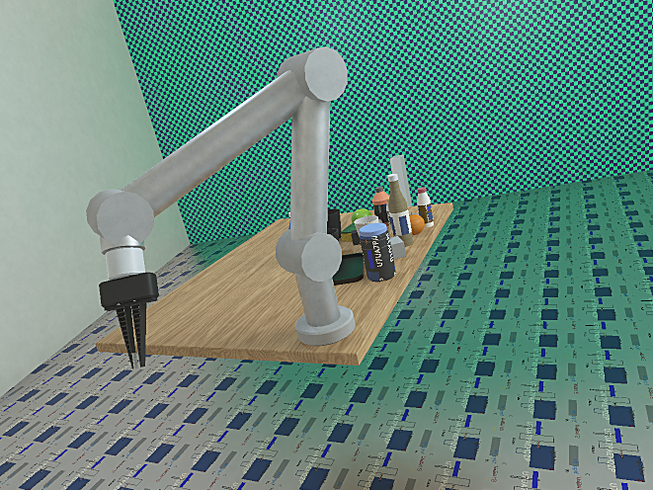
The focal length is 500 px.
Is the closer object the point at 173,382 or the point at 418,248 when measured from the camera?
the point at 418,248

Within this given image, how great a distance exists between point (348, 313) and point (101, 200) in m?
0.58

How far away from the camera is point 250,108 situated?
1.01 metres

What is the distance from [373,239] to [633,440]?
1087 mm

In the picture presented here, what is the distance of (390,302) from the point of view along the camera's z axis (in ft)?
4.16

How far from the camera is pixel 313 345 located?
1125 mm

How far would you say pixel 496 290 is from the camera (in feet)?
9.05

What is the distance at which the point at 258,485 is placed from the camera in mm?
1753

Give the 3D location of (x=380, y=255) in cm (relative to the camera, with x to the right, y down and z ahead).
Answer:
(14.7, 2.8, 136.3)

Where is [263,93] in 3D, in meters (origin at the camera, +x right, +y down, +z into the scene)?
(-0.127, -0.306, 1.020)

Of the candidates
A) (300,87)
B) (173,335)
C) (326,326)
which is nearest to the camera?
(300,87)

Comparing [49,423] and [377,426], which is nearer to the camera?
[377,426]

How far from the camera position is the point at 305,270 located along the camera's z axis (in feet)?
3.47

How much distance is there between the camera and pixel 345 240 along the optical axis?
179.9 centimetres

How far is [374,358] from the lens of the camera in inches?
93.54

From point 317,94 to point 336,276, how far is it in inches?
24.55

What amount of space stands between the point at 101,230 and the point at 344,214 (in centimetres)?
132.4
